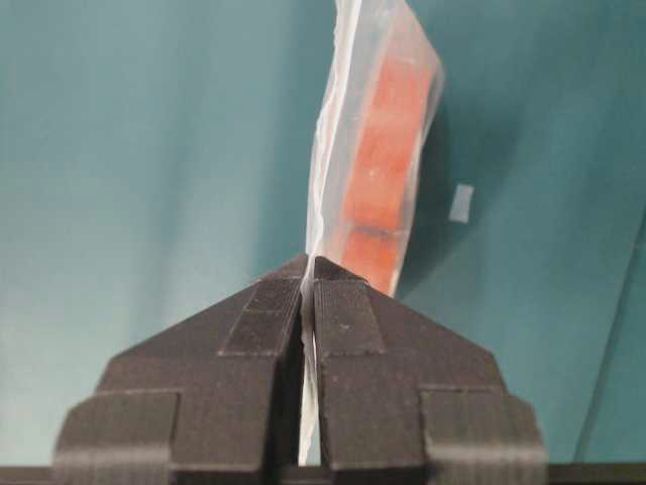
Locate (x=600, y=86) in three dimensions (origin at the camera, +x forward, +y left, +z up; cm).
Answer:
(30.7, -13.2, 7.7)

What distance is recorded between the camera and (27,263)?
14.72 inches

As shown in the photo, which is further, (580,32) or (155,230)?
(155,230)

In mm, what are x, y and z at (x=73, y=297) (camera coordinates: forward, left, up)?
(374, 140, -26)

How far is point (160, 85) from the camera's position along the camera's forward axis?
33.9cm

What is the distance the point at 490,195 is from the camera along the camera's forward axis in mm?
325

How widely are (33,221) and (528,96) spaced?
0.890ft

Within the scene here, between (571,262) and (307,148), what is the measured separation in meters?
0.144

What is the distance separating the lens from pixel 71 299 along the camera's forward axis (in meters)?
0.375

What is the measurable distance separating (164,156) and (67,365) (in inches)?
5.50

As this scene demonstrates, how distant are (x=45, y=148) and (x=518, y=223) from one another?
0.253 metres

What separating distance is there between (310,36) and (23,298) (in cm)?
22.0

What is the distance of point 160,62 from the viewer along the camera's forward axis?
336 mm

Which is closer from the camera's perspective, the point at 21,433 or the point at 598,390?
the point at 598,390

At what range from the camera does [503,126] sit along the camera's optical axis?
12.48 inches

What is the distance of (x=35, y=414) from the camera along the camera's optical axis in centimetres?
39.6

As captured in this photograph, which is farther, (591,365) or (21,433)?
(21,433)

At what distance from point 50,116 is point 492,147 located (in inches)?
9.11

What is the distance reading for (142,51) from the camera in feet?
1.102

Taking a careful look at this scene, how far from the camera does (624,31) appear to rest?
30.0cm

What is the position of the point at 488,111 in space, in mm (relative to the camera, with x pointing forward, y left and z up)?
(316, -82, 68)
